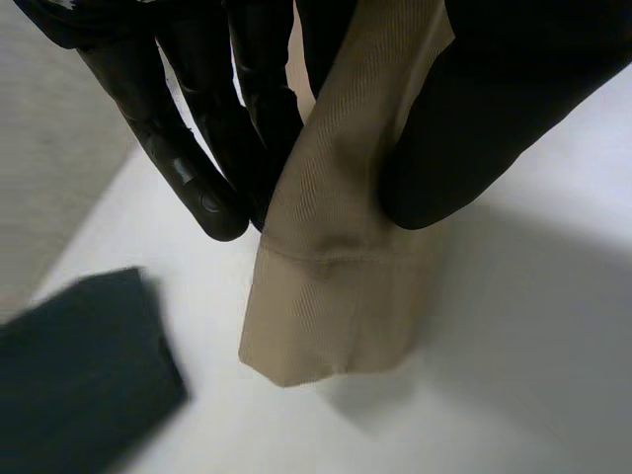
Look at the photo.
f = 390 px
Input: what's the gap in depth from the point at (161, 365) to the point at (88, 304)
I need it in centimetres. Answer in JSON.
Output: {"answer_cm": 4.2}
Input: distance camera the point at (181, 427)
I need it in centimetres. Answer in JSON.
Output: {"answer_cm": 20.3}
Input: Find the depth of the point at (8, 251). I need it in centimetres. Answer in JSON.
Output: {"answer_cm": 55.7}
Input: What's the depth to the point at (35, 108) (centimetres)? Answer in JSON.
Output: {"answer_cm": 52.6}
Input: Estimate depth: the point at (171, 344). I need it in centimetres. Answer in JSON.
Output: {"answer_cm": 24.4}
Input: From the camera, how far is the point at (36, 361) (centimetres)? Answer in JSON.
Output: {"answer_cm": 24.1}
